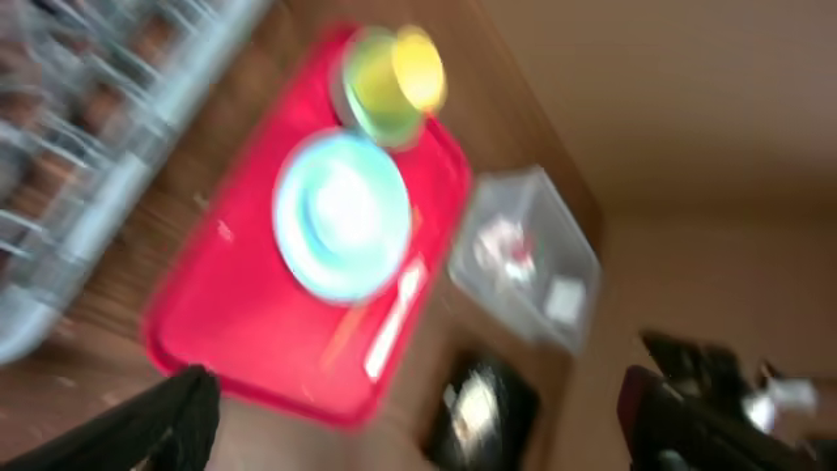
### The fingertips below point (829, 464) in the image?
No

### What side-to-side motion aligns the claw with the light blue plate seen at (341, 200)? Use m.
0.086 metres to the left

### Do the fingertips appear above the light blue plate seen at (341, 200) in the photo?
No

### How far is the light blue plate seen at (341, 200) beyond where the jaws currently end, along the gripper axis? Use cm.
Roughly 37.5 centimetres

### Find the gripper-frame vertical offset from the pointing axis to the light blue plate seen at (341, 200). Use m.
0.102 metres down

